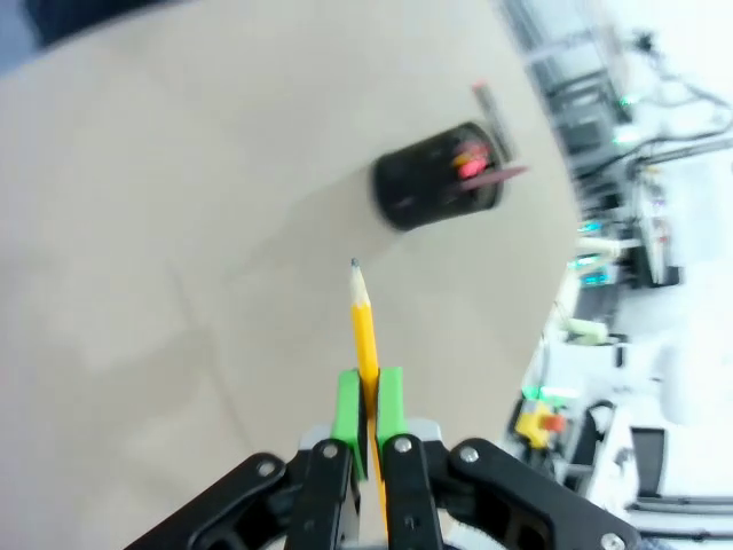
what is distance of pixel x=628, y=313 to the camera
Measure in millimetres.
about 3130 mm

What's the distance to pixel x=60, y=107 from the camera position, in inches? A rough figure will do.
about 8 in

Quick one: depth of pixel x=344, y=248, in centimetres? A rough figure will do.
about 36 cm

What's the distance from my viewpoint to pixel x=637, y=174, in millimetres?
about 2138 mm

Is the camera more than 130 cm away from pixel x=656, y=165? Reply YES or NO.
YES

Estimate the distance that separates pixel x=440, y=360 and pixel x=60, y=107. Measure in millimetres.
about 422 mm

